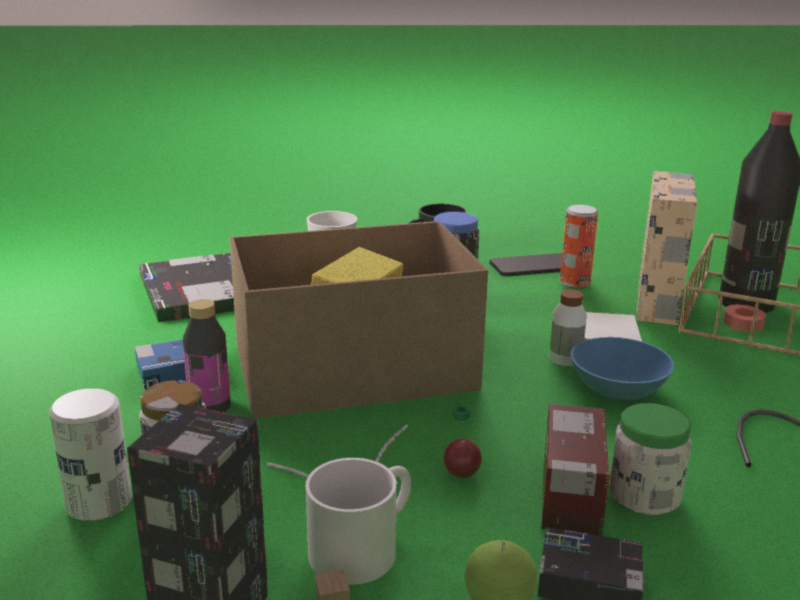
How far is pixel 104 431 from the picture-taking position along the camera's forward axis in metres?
0.844

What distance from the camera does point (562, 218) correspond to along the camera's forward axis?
5.961 feet

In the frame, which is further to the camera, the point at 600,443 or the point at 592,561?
the point at 600,443

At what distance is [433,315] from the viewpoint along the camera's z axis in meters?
1.075

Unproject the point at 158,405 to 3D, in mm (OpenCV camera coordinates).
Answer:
(-232, 101, 828)

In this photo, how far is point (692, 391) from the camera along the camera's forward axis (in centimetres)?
114.2

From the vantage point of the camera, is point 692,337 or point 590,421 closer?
point 590,421

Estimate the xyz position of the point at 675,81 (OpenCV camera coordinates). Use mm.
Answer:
(1113, -883, 3481)

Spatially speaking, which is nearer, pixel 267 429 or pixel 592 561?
pixel 592 561

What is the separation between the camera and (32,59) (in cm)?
381.3

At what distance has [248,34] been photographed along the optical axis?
4.781 metres

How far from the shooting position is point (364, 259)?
114.5 cm

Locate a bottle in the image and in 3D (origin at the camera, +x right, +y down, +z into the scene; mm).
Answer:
[762,216], at (554, -128, 1316)

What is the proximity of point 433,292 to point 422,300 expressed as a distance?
1.7 cm

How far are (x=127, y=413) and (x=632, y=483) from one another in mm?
610

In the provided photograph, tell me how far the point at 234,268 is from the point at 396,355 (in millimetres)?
246

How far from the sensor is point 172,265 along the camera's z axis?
1.474m

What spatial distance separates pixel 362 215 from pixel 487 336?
616mm
